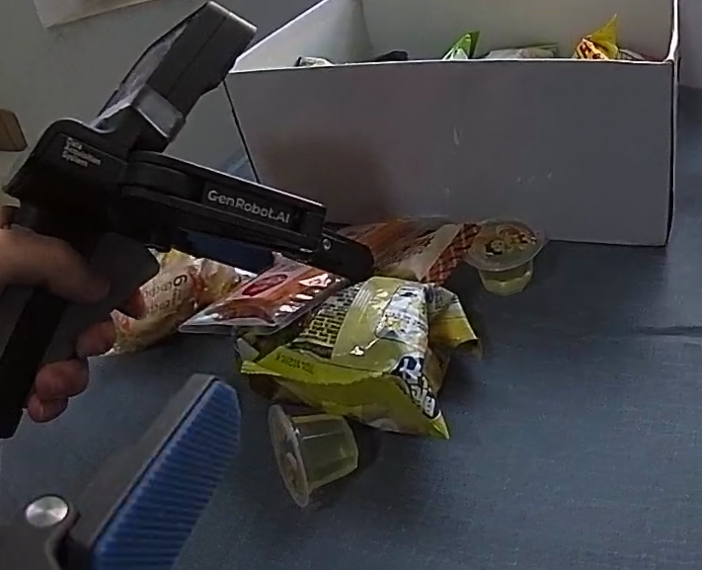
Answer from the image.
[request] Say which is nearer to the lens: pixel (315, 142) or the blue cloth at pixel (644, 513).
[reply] the blue cloth at pixel (644, 513)
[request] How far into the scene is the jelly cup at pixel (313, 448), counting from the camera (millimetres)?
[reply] 264 millimetres
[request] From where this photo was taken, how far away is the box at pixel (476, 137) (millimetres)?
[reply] 335 millimetres
